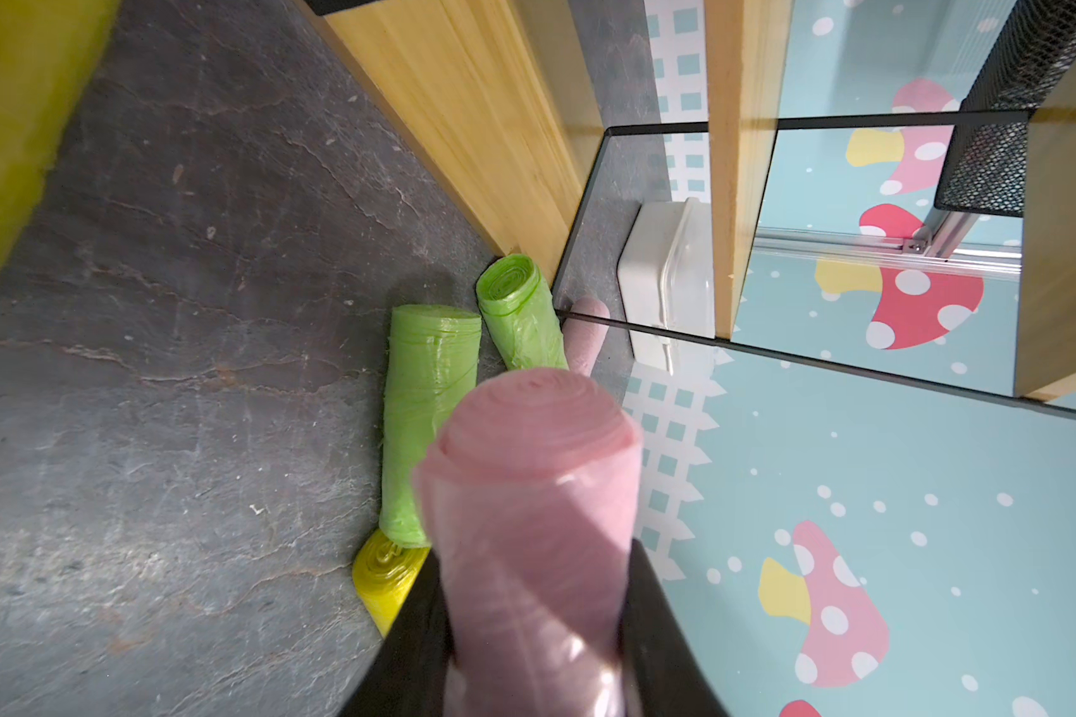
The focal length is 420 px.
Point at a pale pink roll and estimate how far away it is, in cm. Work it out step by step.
Pixel: (529, 471)
Edges: (432, 544), (629, 544)
Span in pixels = 629 - 432 = 197 px
Actual span ≈ 3.4 cm
Distance = focal length · actual span / span in pixels = 420 · 3.4 / 197 = 7.2 cm
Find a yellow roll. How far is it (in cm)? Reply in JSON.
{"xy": [386, 564], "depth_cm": 25.0}
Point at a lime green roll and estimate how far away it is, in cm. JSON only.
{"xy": [512, 289], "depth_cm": 31.4}
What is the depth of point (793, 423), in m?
0.704
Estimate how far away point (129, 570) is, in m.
0.163
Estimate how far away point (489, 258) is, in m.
0.332
